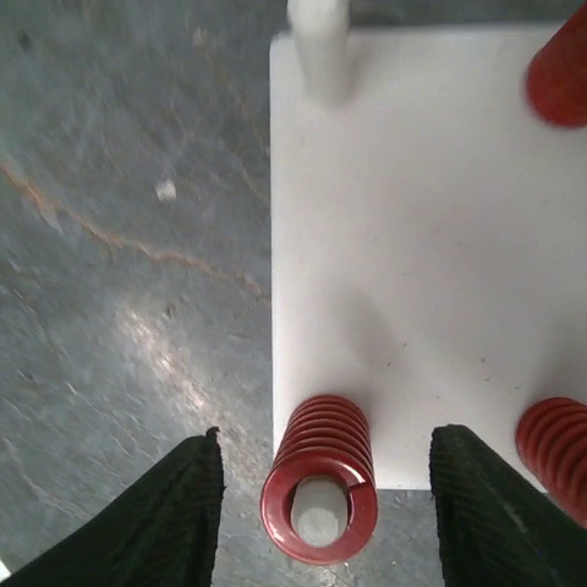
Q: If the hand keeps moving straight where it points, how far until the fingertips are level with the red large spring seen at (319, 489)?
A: 1.7 cm
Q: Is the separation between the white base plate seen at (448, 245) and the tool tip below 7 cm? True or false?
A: false
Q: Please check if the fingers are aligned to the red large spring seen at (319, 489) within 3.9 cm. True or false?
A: true
